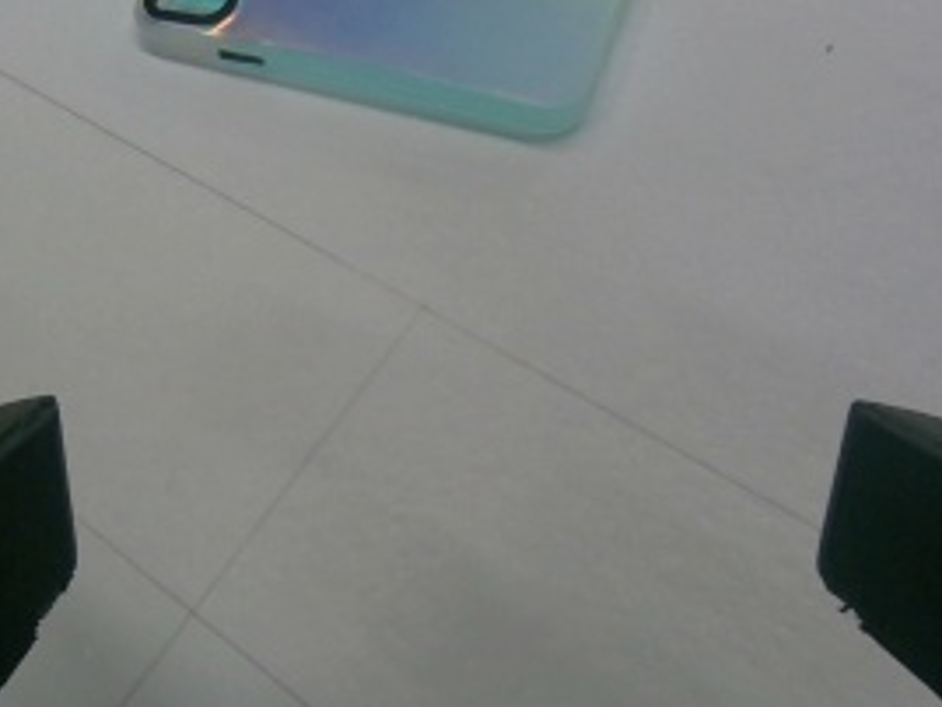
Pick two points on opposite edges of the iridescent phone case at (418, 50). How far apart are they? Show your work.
Actual size ≈ 14.0 cm
Edges: (152, 50), (607, 50)
Size in pixels = 607 − 152 = 455 px
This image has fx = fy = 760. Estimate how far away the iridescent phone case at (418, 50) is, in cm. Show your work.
Distance = focal length × actual size / size in pixels = 760 × 14.0 / 455 = 23.4 cm
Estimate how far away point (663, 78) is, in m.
0.214
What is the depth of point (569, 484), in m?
0.173
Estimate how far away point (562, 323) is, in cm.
18.9
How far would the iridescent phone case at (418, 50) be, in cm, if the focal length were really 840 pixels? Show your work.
Distance = focal length × actual size / size in pixels = 840 × 14.0 / 455 = 25.8 cm
